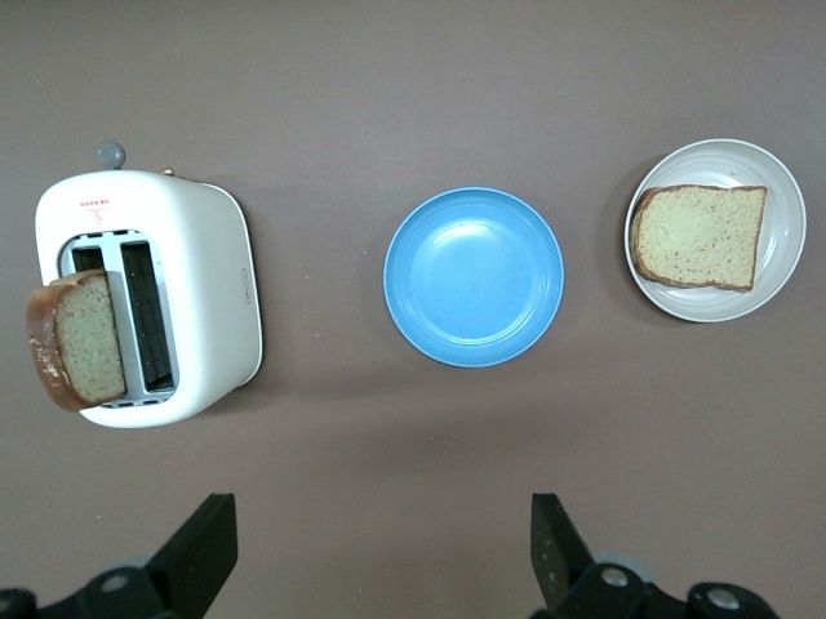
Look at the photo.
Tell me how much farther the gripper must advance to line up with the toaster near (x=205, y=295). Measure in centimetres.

Roughly 28.2 centimetres ahead of the tips.

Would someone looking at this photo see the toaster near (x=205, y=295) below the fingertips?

Nope.

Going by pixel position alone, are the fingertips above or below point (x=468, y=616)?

In the frame, the fingertips are above point (x=468, y=616).

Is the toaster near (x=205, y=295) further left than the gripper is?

yep

